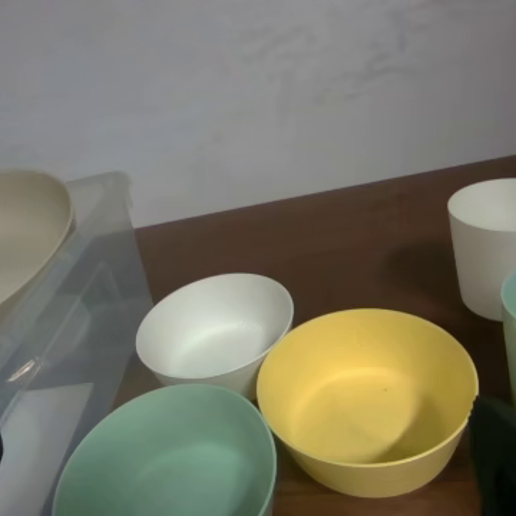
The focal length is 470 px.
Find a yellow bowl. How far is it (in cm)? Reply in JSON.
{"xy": [367, 377], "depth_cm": 31.7}
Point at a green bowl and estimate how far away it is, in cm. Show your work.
Location: (174, 459)
Opposite edges: (75, 450), (274, 450)
Span in pixels = 274 - 75 = 199 px
Physical span ≈ 11.5 cm
Depth = focal length * physical span / span in pixels = 470 * 11.5 / 199 = 27.2 cm
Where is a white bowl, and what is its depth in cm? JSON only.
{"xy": [208, 331], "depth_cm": 40.1}
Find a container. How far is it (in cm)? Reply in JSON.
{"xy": [510, 214], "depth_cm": 34.4}
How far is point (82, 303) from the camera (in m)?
0.31
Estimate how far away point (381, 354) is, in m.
0.31
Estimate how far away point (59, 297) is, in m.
0.28
